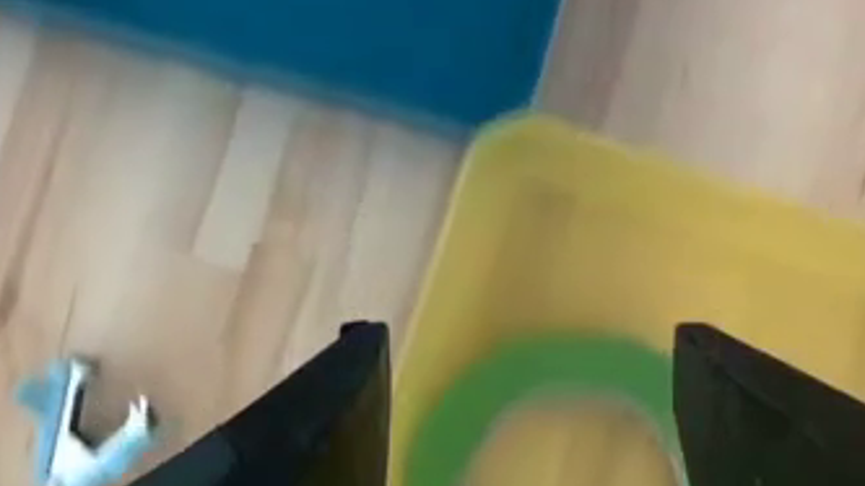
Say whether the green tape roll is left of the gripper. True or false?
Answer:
false
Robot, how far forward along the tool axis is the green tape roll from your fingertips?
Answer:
6.4in
